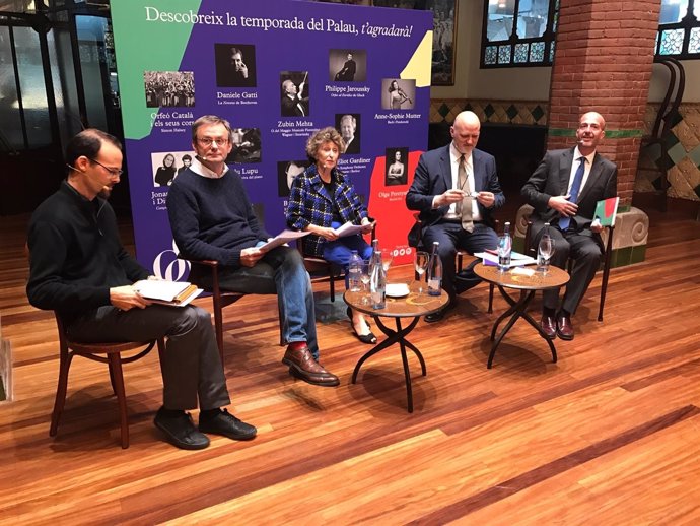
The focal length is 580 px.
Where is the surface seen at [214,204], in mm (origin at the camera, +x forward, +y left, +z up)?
(3096, 726, 313)

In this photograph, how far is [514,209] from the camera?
773 cm

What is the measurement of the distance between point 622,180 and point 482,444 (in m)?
3.50

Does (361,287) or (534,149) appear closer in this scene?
(361,287)

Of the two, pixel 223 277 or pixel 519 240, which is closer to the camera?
pixel 223 277

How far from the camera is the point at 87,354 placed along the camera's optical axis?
7.94 ft

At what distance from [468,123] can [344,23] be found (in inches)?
51.3

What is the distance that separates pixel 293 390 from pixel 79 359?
1307mm

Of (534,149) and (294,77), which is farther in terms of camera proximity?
(534,149)

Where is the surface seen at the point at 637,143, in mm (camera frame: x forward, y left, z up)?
(5109, -2543, 1054)

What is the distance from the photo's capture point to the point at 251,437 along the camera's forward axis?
2588mm

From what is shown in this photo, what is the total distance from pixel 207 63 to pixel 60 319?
2.16 metres

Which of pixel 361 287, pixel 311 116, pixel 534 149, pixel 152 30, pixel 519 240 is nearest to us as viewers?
pixel 361 287

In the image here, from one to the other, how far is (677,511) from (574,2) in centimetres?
417

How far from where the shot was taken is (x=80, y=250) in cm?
233

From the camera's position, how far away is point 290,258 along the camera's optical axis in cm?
309

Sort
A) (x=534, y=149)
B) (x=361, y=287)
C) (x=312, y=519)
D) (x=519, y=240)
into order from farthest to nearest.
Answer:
(x=534, y=149) > (x=519, y=240) > (x=361, y=287) > (x=312, y=519)

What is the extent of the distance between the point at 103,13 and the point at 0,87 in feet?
5.90

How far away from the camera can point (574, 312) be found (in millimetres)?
3846

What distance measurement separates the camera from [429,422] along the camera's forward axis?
273 cm

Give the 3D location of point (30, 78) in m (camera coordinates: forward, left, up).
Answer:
(7.26, 4.01, 2.31)

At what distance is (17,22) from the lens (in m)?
6.95

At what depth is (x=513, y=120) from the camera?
9422 mm
